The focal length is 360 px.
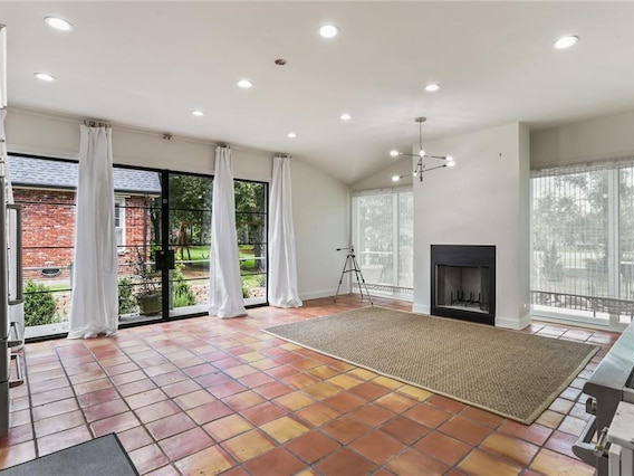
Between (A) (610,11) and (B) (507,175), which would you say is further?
(B) (507,175)

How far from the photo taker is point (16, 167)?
14.6 ft

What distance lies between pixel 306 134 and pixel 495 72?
2.84 metres

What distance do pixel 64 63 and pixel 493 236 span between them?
5.31 m

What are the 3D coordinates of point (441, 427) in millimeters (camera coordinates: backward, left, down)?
(-2396, -850, 1289)

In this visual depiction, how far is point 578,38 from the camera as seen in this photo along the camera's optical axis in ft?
8.80

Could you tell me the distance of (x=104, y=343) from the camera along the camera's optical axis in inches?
172

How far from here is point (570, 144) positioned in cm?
488

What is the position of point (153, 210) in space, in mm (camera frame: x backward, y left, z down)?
(-5406, 2442, -410)

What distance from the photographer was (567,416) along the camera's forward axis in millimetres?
2494

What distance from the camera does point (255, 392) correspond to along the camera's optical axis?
2973 mm

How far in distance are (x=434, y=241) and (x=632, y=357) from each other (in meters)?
4.56

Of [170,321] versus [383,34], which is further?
[170,321]

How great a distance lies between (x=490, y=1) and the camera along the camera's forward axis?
7.42ft

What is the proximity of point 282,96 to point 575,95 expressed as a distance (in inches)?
127

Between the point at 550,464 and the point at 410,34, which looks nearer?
the point at 550,464

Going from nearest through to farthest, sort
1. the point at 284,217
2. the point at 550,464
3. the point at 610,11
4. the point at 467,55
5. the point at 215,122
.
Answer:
the point at 550,464, the point at 610,11, the point at 467,55, the point at 215,122, the point at 284,217

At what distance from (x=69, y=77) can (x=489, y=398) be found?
15.3ft

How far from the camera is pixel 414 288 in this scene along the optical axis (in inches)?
235

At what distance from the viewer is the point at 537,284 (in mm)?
5155

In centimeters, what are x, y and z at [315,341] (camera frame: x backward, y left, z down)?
(-432, 2, 125)

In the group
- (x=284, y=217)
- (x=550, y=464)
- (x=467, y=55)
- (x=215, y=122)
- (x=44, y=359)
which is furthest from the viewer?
(x=284, y=217)

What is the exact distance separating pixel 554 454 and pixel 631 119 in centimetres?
448
